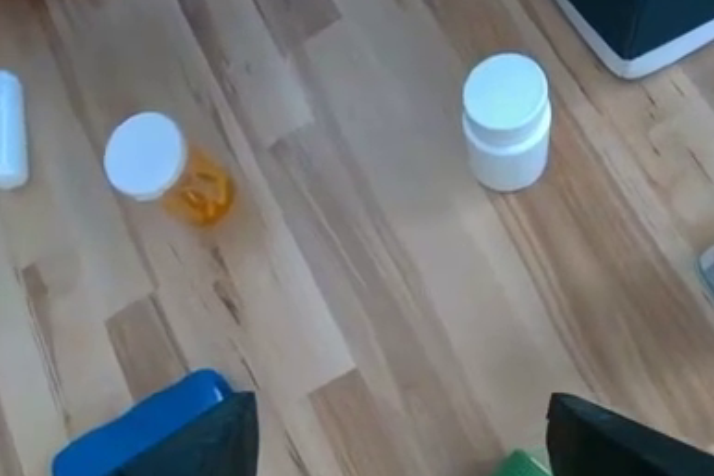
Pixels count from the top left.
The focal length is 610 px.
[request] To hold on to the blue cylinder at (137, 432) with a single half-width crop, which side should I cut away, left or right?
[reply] Right.
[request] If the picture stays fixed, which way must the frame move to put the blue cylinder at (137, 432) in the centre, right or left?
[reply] Left.
